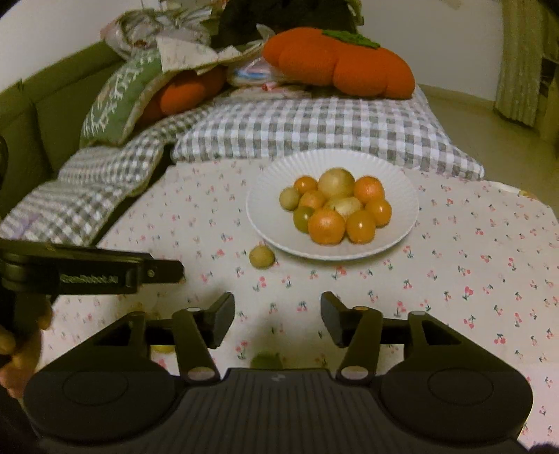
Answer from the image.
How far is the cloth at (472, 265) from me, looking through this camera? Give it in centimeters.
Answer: 24.9 cm
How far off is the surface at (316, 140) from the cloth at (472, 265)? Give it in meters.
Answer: 0.320 m
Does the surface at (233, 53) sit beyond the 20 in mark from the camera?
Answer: yes
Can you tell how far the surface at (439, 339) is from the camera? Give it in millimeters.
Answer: 70 mm
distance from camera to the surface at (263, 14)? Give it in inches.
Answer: 34.2 in
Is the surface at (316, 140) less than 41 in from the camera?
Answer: yes
